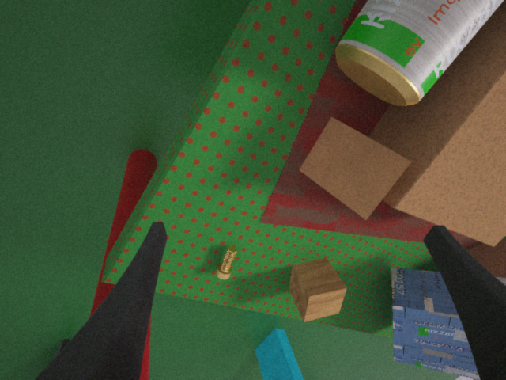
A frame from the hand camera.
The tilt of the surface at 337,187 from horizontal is 62°.
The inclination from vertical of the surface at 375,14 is 13°.
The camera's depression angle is 55°.
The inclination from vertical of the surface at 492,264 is 0°.
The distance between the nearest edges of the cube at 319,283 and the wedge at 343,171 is 8.9 cm.
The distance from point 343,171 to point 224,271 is 12.1 cm.
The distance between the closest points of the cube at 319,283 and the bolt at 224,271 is 6.2 cm.
